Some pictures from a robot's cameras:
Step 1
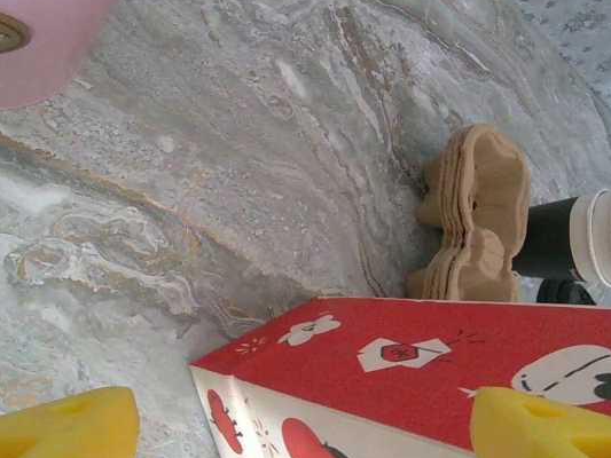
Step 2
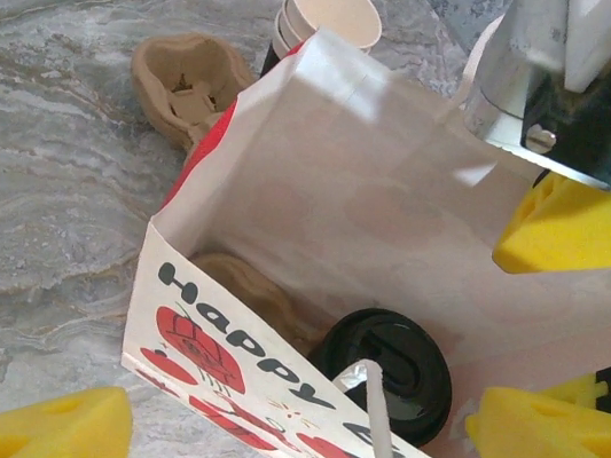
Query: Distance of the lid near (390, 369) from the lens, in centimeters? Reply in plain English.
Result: Depth: 26.8 cm.
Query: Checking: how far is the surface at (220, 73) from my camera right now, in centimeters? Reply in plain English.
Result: 43.5 cm.
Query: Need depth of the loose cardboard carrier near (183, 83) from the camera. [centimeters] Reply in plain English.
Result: Roughly 43.8 cm.
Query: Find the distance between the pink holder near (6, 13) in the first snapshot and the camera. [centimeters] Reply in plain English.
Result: The pink holder near (6, 13) in the first snapshot sits about 13.8 cm away.
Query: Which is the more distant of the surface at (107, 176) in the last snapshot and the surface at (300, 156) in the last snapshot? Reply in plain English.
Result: The surface at (107, 176) in the last snapshot, it's more distant.
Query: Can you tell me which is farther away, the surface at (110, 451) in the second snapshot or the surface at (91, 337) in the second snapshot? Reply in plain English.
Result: I think the surface at (91, 337) in the second snapshot.
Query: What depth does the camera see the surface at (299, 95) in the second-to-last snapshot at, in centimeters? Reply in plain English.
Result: 33.9 cm from the camera.
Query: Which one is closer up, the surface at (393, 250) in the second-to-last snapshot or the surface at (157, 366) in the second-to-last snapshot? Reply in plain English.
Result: Should be the surface at (157, 366) in the second-to-last snapshot.
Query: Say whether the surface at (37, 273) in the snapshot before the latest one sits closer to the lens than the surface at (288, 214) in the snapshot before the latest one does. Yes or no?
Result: yes
